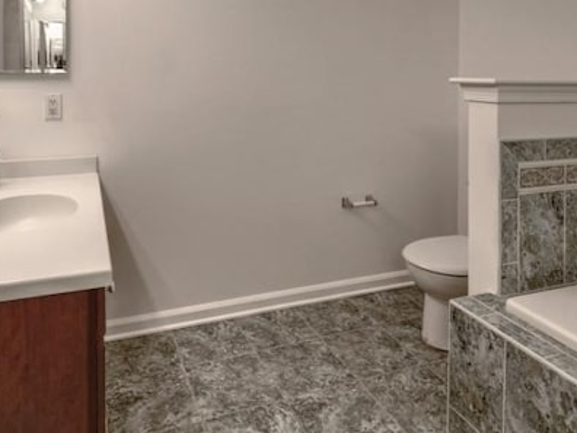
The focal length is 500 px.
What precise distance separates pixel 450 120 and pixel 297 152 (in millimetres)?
994

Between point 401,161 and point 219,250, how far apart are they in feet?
3.86

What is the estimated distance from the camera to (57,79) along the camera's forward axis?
6.95 ft

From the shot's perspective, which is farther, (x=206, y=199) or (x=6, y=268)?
(x=206, y=199)

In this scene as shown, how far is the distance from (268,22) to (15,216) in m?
1.51

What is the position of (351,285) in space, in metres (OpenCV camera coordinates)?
(0.36, 0.39, 2.90)

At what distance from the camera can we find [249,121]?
254cm

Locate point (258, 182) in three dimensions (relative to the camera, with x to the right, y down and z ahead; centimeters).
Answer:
(-16, -17, 260)

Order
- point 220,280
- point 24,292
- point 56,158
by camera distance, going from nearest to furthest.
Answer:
1. point 24,292
2. point 56,158
3. point 220,280

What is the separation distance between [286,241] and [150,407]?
1.18 metres

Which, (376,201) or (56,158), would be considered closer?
(56,158)

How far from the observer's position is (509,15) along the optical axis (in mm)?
2696

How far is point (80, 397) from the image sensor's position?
1.02 m

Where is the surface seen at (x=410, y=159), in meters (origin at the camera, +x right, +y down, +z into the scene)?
(0.69, -0.32, 2.97)

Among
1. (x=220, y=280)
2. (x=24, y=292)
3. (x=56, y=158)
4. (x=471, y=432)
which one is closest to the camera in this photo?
(x=24, y=292)

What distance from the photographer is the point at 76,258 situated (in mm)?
1076

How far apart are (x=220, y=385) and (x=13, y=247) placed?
1.11m

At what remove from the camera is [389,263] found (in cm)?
300

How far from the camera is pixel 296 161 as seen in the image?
2675mm

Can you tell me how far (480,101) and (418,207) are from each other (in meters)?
1.54

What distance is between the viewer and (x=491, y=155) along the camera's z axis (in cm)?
151

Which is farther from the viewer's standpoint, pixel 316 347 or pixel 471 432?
pixel 316 347

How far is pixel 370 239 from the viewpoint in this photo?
294 centimetres
